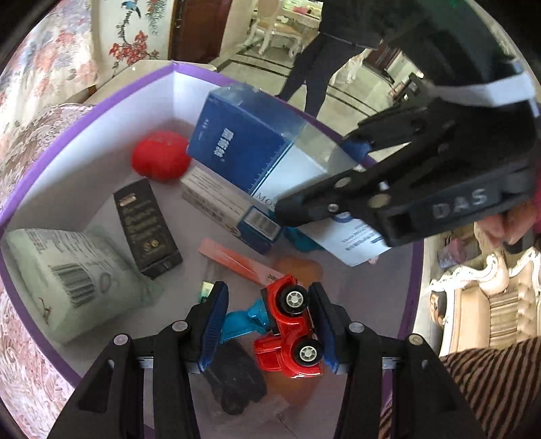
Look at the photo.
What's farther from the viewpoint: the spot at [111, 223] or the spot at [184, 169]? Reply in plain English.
The spot at [184, 169].
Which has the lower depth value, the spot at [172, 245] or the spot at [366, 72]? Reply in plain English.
The spot at [172, 245], I think.
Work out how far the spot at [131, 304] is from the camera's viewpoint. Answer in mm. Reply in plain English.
The spot at [131, 304] sits about 156 mm away.
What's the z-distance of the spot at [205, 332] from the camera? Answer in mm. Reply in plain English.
It's 73 mm away.
